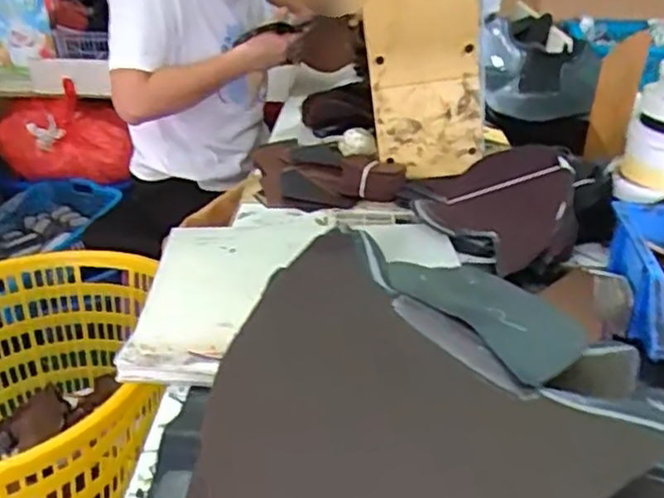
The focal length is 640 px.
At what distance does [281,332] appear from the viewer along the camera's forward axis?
13.15 inches

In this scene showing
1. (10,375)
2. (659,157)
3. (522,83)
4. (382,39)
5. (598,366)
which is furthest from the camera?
(10,375)

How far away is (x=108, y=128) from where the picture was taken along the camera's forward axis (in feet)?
6.648

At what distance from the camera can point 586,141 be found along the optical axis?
0.850 meters

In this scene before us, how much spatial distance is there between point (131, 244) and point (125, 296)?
101mm

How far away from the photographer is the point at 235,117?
3.767 feet

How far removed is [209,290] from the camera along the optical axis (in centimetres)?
68.9

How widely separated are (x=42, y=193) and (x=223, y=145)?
1074 millimetres

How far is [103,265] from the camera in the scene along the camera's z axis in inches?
47.25

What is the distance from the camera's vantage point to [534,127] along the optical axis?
0.890 m

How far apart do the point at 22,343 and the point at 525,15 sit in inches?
45.83

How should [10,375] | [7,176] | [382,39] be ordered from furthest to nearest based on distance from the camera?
1. [7,176]
2. [10,375]
3. [382,39]

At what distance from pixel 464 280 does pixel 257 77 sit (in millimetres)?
767

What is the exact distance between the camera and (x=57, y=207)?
193.3 cm

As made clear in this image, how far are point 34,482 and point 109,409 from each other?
0.397ft

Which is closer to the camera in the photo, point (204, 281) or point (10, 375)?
point (204, 281)

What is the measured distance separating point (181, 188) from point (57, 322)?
347mm

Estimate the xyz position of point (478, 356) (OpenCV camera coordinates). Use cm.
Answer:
(7.0, 5.2, 30.8)

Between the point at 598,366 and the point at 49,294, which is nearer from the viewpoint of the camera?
the point at 598,366

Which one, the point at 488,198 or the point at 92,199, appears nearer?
the point at 488,198

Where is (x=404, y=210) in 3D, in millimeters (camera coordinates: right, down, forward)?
(83, -44, 736)

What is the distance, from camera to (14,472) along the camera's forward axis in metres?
0.687

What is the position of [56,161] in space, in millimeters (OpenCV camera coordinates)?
(-1005, -319, 2331)
